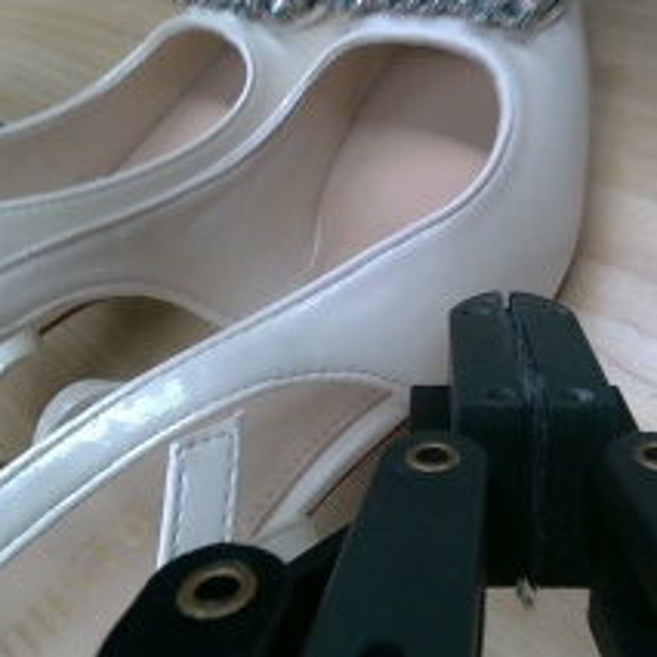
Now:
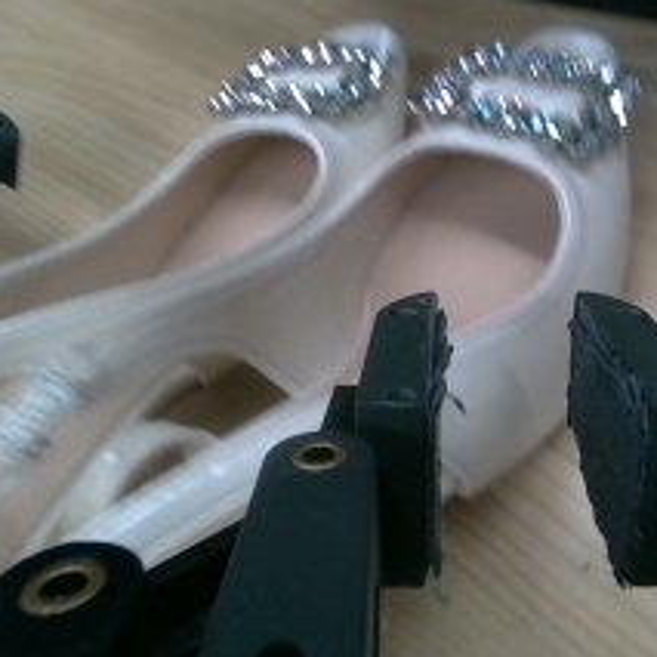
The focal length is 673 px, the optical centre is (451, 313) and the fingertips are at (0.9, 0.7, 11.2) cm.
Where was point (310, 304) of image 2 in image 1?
[245, 232]
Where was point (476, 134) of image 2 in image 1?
[399, 20]
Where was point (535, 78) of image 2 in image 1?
out of view
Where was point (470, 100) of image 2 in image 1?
out of view
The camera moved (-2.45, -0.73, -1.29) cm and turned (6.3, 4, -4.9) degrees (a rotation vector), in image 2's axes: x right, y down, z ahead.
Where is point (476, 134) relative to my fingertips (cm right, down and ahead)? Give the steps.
Same point in image 1: (399, 20)
Lens distortion: small
With the camera's turn undone = (399, 20) rotated by (-6.3, -4, 4.9) degrees = (376, 98)
Shift in x = 376 - 476 = -100 px
Pixels from centre = 376 - 451 = -75 px
Depth = (focal length × move right - pixels from centre × move ahead) / shift = (673 × (-2.45) - (-75) × (-1.29)) / (-100) = (-1648.85 - 96.75) / (-100) = -1745.6 / (-100) = 17.5 cm
Right of the camera = (x - centre x) × depth / focal length = (476 - 451) × 17.5 / 673 = 0.7 cm
Down from the camera = (y - centre y) × depth / focal length = (134 - 313) × 17.5 / 673 = -4.7 cm
From the fingertips = (right, down, depth) - fingertips = (0.7, -4.7, 17.5) - (0.9, 0.7, 11.2) = (-0.2, -5.4, 6.3) cm
Between the fingers? no
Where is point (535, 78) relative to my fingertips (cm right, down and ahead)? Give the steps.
Same point in image 1: out of view, so can't triangulate
Depth by eye ≈ 18.5 cm
Right of the camera = (x - centre x) × depth / focal length = (535 - 451) × 18.5 / 673 = 2.3 cm
Down from the camera = (y - centre y) × depth / focal length = (78 - 313) × 18.5 / 673 = -6.5 cm
From the fingertips = (right, down, depth) - fingertips = (2.3, -6.5, 18.5) - (0.9, 0.7, 11.2) = (1.4, -7.2, 7.3) cm
Between the fingers? no
